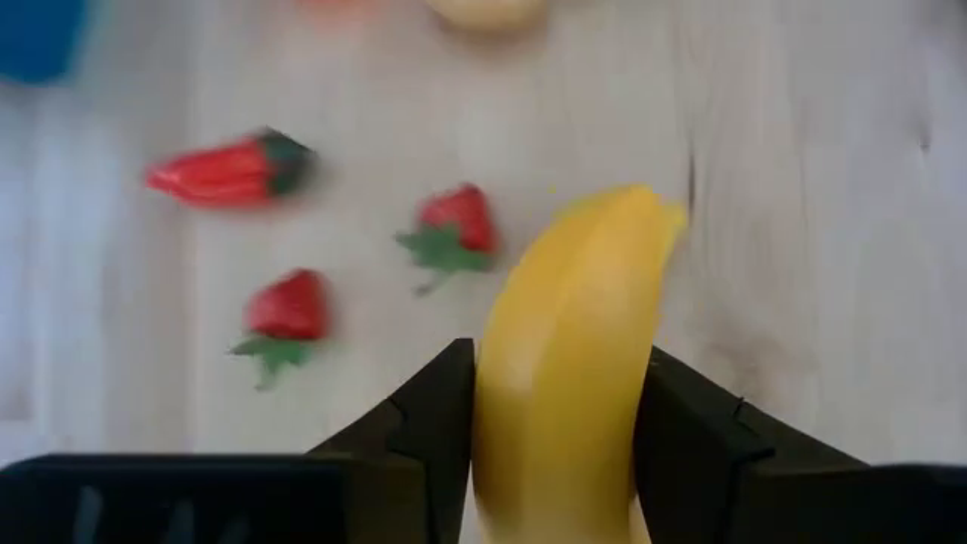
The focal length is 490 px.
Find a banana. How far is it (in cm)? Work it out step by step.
Pixel: (565, 346)
Edges: (481, 350), (642, 377)
Apparent span = sqrt((642 - 481)^2 + (377 - 350)^2) = 163 px
True span: about 2.7 cm
Depth = focal length * true span / apparent span = 490 * 2.7 / 163 = 8.1 cm
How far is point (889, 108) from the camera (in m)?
0.201
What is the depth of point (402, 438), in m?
0.063
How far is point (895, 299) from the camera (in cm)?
19.5
